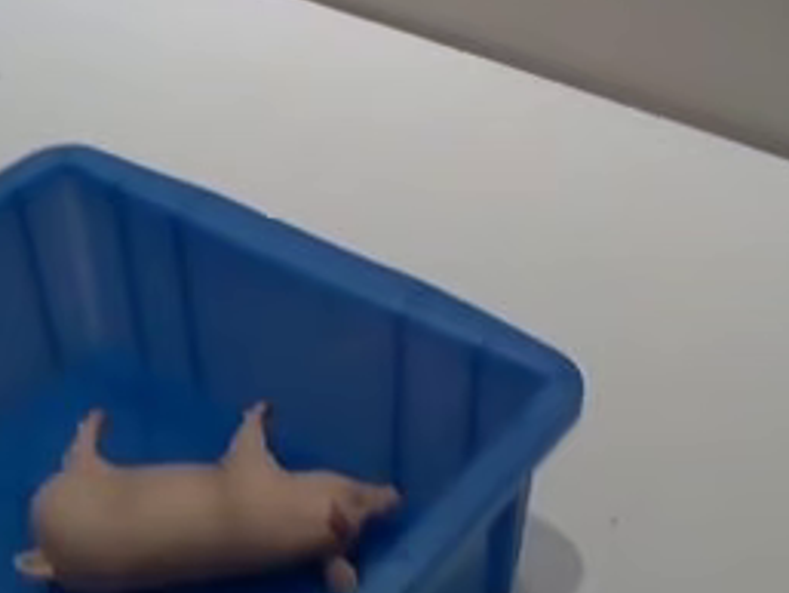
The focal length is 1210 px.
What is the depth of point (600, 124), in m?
0.516
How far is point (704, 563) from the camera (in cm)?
33.8
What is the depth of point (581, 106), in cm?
52.6
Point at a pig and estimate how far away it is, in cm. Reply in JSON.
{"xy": [204, 514], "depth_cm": 31.0}
